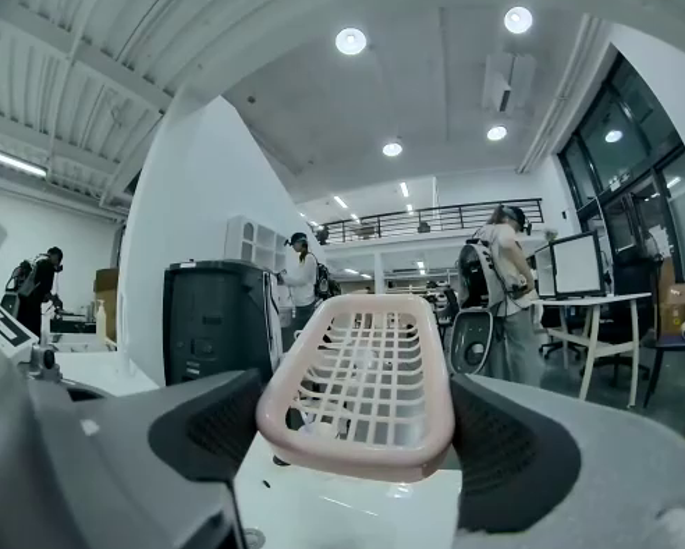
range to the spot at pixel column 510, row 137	4.12 meters
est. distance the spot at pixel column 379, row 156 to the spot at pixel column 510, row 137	3.83 meters
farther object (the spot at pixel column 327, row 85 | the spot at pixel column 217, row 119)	the spot at pixel column 327, row 85
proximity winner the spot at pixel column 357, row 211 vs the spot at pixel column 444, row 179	the spot at pixel column 444, row 179
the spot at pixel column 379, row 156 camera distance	5.99 meters
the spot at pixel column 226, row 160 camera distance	2.37 meters
